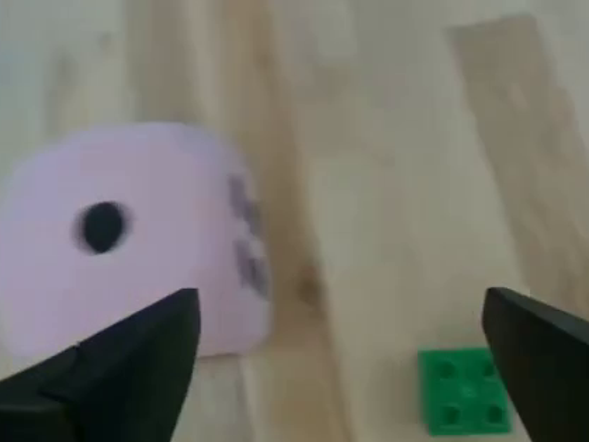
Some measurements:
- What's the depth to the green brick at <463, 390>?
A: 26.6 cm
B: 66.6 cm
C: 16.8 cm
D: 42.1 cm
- C
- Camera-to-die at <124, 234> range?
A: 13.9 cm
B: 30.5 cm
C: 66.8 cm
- A
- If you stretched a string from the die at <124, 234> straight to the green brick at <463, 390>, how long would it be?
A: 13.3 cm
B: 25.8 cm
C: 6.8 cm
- A
